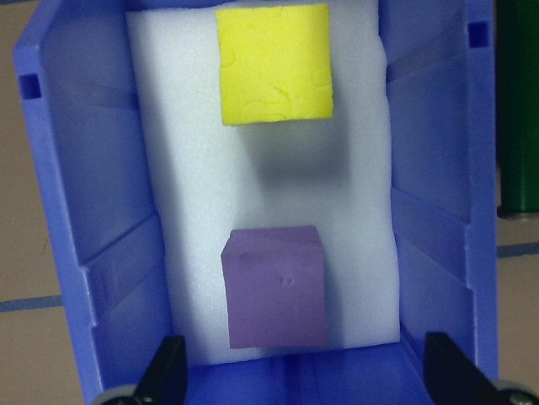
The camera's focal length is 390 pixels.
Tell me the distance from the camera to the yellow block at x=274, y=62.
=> I'd estimate 8.1 in.
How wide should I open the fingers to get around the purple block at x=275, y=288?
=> Somewhere near 2.2 in.
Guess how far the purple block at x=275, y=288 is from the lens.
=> 8.8 in from the camera.
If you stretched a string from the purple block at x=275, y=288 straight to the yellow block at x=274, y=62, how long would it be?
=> The distance is about 4.9 in.
